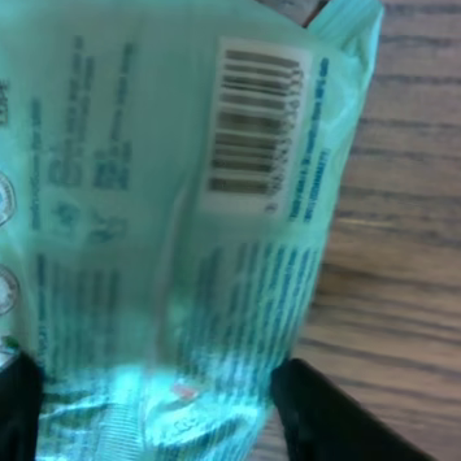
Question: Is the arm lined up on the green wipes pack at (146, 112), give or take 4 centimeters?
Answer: No.

